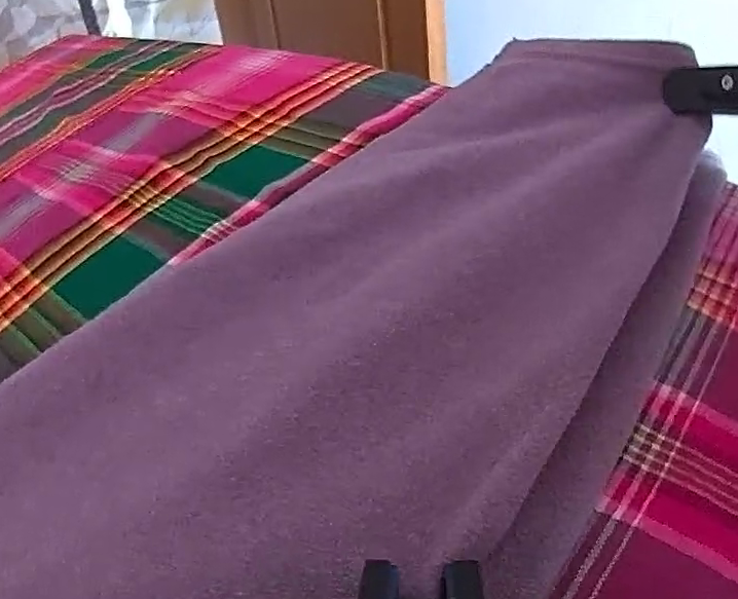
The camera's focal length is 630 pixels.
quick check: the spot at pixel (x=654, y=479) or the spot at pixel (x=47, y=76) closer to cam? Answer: The spot at pixel (x=654, y=479).
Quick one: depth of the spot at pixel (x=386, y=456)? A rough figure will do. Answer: Around 5 inches.
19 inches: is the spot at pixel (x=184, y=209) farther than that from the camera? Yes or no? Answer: No.
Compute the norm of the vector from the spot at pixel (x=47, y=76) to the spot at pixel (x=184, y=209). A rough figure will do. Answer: Around 13 inches.
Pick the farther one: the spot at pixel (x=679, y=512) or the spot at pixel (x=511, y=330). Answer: The spot at pixel (x=511, y=330).
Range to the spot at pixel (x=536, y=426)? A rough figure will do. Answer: Around 6 inches.
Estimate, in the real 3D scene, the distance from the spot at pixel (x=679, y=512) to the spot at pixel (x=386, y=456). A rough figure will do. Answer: Around 3 inches.
